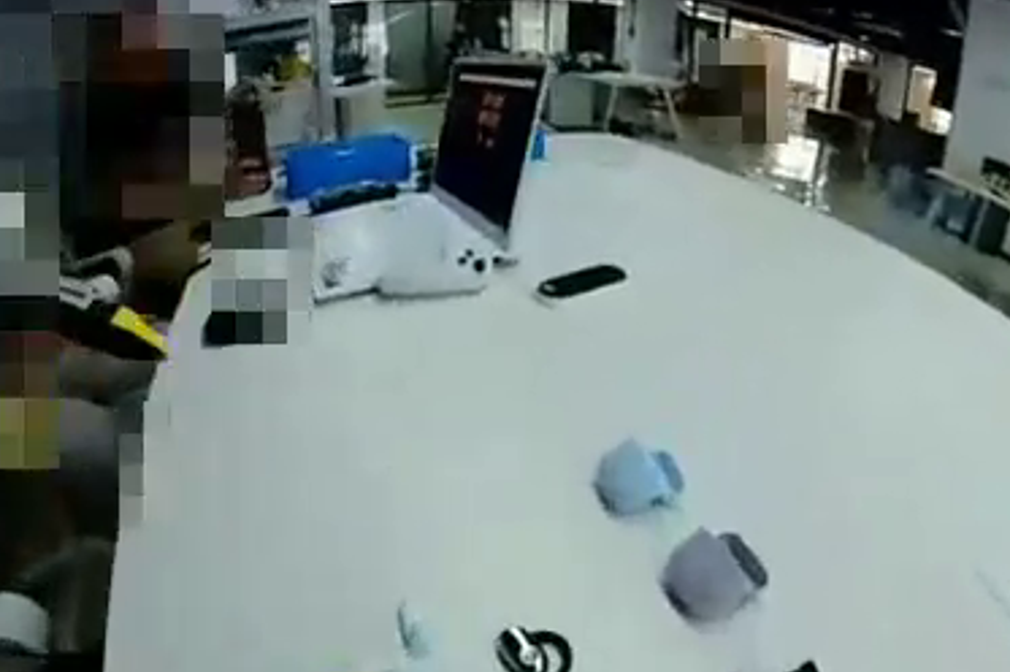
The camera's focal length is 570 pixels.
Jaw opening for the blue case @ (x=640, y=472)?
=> 5.9cm.
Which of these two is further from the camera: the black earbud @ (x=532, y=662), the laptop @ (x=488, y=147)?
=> The laptop.
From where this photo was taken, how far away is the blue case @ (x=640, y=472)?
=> 37.4cm.
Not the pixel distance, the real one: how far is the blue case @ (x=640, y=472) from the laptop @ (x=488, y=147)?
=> 53.8cm.
